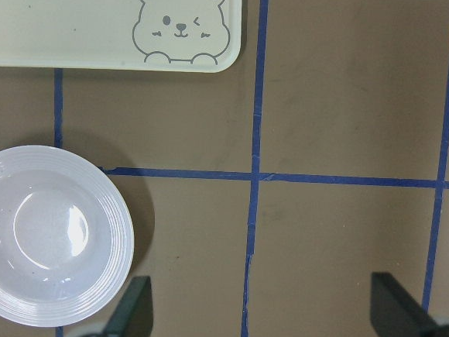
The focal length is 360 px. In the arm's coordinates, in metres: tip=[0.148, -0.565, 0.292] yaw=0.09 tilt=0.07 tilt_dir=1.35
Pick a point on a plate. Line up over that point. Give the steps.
Plate: pixel (59, 238)
Going straight down, the gripper lands at: (238, 186)
Error right in the image ≈ -0.227 m
Error up in the image ≈ -0.058 m
Image right, in the arm's axes = (cos(yaw), sin(yaw)) = (cos(0.09), sin(0.09)) = (0.996, 0.090)
Image up, in the arm's axes = (-sin(yaw), cos(yaw)) = (-0.090, 0.996)
Move = error right · image right + error up · image up = -0.227 · (0.996, 0.090) + (-0.058) · (-0.090, 0.996) = (-0.221, -0.078) m
New position = tip + move = (0.148, -0.565) + (-0.221, -0.078) = (-0.073, -0.643) m
Distance to move = √((-0.221)² + (-0.078)²) = 0.234 m
Lined up to begin with (within 0.02 m)? 0.234 ≥ 0.02, so no
